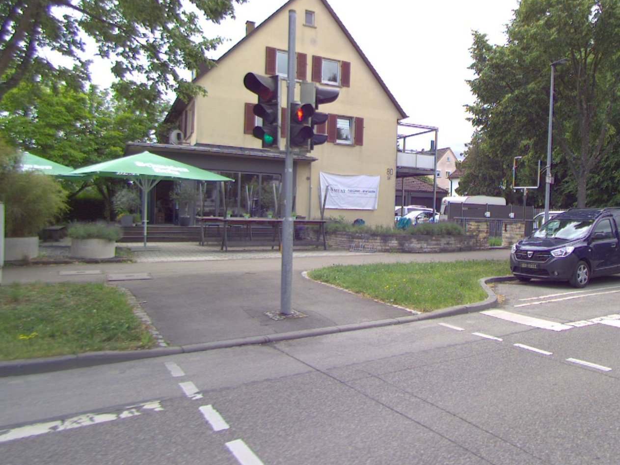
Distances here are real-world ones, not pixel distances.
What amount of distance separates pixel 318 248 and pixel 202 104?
903 cm

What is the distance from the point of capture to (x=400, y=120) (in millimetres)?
25277

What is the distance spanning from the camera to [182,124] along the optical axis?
24573mm

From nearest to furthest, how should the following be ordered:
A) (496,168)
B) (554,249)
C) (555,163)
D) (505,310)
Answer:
(505,310) → (554,249) → (555,163) → (496,168)

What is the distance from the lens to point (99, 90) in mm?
26752

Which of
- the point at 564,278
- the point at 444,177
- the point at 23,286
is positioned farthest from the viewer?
the point at 444,177

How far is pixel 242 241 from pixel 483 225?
9.46 metres

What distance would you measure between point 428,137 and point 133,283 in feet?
66.3

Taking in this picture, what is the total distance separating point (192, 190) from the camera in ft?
68.2

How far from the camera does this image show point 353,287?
912cm

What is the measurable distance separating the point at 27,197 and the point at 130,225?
786cm

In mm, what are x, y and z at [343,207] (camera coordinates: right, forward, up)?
(1728, 24232, 1222)

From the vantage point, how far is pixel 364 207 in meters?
24.7

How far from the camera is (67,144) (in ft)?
74.0

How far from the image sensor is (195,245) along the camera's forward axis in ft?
55.0

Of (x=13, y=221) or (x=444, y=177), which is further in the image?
(x=444, y=177)

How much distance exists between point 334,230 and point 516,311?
11.1 meters

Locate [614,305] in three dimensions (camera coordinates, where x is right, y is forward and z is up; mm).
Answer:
(5287, 7832, -1232)

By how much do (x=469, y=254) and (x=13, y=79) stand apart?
12.8m

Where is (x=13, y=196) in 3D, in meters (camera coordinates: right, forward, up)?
(-6.65, 11.94, 0.80)

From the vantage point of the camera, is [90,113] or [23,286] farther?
[90,113]

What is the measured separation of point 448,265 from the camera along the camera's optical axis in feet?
40.4

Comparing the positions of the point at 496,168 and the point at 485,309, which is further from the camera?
the point at 496,168
